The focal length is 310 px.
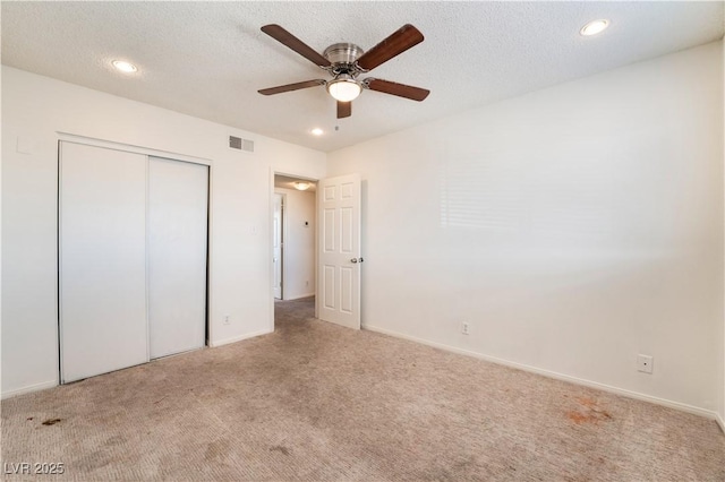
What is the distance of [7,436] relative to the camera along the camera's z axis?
6.15 ft

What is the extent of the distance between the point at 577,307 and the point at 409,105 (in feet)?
7.81

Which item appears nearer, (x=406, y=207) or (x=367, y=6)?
(x=367, y=6)

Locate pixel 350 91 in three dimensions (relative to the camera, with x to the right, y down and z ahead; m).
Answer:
(-0.08, -1.04, 2.12)

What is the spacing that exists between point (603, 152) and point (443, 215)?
1.48 meters

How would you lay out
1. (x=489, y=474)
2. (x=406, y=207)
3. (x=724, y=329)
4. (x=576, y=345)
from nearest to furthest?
(x=489, y=474)
(x=724, y=329)
(x=576, y=345)
(x=406, y=207)

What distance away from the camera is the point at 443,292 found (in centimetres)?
344

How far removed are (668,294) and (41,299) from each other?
4.83 metres

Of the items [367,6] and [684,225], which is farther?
[684,225]

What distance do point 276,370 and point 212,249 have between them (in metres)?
1.57

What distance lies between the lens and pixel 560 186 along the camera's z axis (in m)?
2.67

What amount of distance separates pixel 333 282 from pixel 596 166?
327 centimetres

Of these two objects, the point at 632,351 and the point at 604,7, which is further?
the point at 632,351

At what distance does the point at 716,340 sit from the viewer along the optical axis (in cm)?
209

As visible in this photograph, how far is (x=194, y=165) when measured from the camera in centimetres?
341

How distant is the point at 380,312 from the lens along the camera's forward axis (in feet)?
13.3

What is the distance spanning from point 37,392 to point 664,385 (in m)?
4.79

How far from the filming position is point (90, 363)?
8.93ft

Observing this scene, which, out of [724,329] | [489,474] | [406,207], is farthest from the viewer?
[406,207]

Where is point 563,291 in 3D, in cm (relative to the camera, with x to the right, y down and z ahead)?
(174, 44, 265)

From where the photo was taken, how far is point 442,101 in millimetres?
2973

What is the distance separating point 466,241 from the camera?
3254 mm

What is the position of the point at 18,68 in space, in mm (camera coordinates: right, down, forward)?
(-2647, -1330, 2357)
